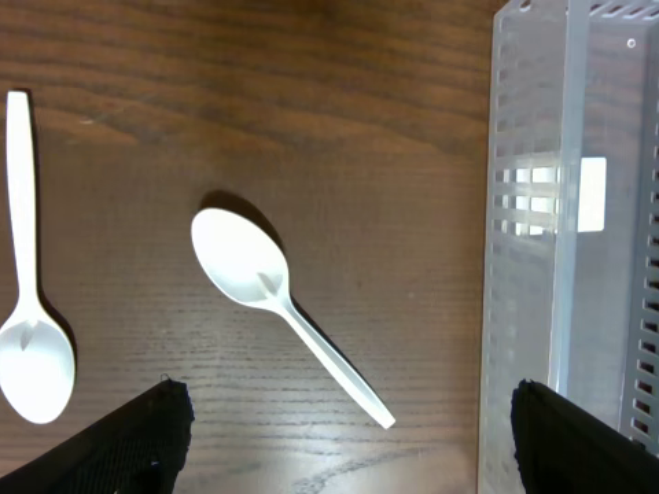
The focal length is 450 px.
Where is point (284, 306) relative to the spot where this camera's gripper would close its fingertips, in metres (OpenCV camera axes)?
(-0.027, -0.001, 0.155)

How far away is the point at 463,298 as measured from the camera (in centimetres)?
26.9

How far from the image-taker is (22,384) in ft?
0.781

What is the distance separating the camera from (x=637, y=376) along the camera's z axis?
0.281 m

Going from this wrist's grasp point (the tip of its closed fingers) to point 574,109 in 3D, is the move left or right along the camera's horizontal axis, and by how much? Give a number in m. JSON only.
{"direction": "right", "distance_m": 0.099}

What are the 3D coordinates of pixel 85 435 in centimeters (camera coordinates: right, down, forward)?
(-3.7, 2.9, 6.9)

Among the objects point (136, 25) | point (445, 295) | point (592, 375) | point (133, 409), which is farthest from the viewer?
point (592, 375)

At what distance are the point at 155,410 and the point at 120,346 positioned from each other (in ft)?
0.595

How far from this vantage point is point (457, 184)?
259 millimetres

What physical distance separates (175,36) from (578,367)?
0.311 meters

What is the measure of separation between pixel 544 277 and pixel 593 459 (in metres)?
0.154

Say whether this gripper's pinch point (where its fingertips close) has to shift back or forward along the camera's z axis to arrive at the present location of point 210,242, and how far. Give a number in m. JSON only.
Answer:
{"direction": "forward", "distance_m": 0.139}

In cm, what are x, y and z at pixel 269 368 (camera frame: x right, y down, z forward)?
(-3.4, 7.0, 25.9)

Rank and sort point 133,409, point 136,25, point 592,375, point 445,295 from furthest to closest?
point 592,375
point 445,295
point 136,25
point 133,409

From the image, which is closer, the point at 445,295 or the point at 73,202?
the point at 73,202

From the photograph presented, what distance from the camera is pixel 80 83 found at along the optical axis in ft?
0.735

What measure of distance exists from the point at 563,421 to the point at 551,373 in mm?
138

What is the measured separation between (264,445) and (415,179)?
0.590 feet

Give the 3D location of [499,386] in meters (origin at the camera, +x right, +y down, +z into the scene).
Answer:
(0.100, 0.082, 0.258)

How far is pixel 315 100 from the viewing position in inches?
9.50

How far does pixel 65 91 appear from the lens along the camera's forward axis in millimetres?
224

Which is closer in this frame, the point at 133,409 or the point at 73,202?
the point at 133,409

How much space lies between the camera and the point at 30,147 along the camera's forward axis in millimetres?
224

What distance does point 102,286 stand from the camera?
24.0 centimetres

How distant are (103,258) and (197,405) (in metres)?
0.096

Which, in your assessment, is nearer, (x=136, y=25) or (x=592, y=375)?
(x=136, y=25)

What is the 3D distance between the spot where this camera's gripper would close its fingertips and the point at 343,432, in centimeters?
19.3
